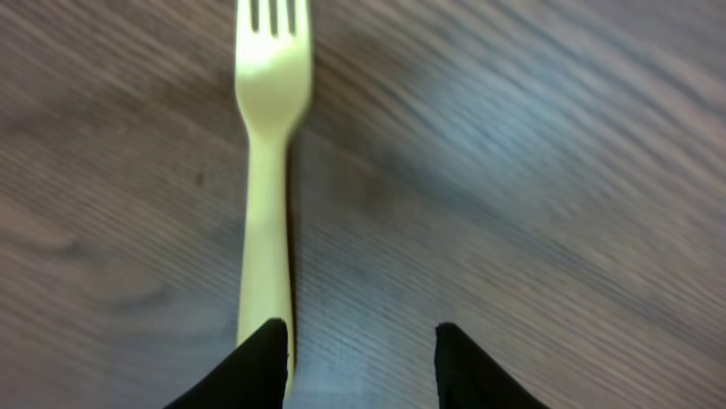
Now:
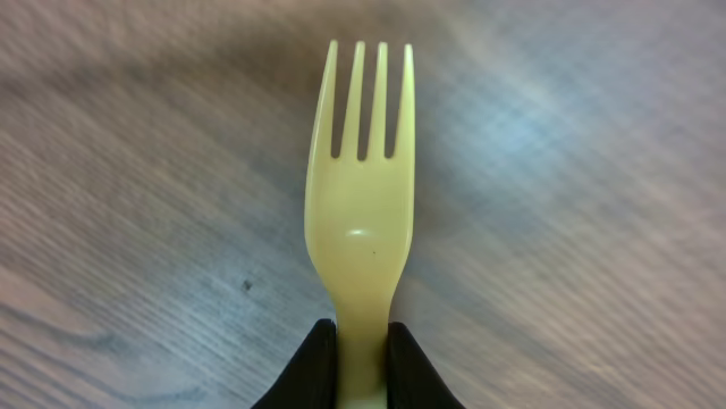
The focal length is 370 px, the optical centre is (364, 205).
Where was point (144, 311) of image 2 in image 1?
[110, 213]
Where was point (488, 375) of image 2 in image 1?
[438, 246]
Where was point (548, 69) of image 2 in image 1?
out of view
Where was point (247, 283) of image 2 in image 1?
[200, 175]
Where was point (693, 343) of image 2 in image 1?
[632, 193]
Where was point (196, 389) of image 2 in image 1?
[166, 286]
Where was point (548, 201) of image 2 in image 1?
[473, 62]
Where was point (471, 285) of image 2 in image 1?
[410, 154]
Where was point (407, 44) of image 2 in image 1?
out of view
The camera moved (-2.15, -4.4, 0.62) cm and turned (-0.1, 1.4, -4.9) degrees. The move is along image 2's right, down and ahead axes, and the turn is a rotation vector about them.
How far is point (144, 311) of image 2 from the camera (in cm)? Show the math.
In image 1: (110, 213)
Lens distortion: small
Without the rotation = (110, 213) rotated by (0.1, -1.4, 4.9) degrees = (97, 190)
Parallax in y = 190 - 311 = -121 px
Pixels from centre = 190 - 205 = -15 px
Depth = (focal length × move down - pixels from centre × move ahead) / parallax = (370 × (-4.4) - (-15) × 0.62) / (-121) = (-1628 - (-9.3)) / (-121) = -1618.7 / (-121) = 13.4 cm
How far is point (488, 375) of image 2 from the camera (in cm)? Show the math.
In image 1: (438, 246)
Lens distortion: small
Without the rotation = (438, 246) rotated by (0.1, -1.4, 4.9) degrees = (425, 251)
Parallax in y = 251 - 375 = -124 px
Pixels from centre = 251 - 205 = 46 px
Depth = (focal length × move down - pixels from centre × move ahead) / parallax = (370 × (-4.4) - 46 × 0.62) / (-124) = (-1628 - 28.52) / (-124) = -1656.52 / (-124) = 13.4 cm
